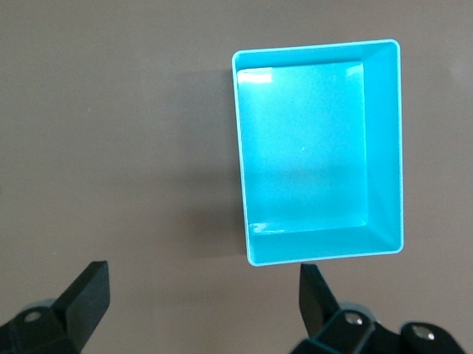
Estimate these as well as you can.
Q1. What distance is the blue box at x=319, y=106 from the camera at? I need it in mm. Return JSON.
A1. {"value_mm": 567}

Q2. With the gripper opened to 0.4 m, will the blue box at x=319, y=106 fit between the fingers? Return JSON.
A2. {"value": true}

